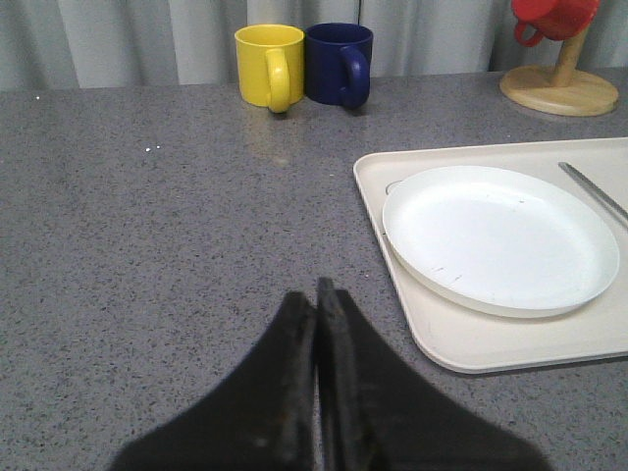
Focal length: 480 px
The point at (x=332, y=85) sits 24.2 inches from the camera.
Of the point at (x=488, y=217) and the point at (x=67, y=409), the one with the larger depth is the point at (x=488, y=217).
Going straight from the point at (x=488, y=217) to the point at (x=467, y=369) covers 6.8 inches.
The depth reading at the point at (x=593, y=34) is 28.5 inches.
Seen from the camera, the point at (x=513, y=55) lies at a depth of 28.5 inches.
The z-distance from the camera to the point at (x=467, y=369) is 12.0 inches.
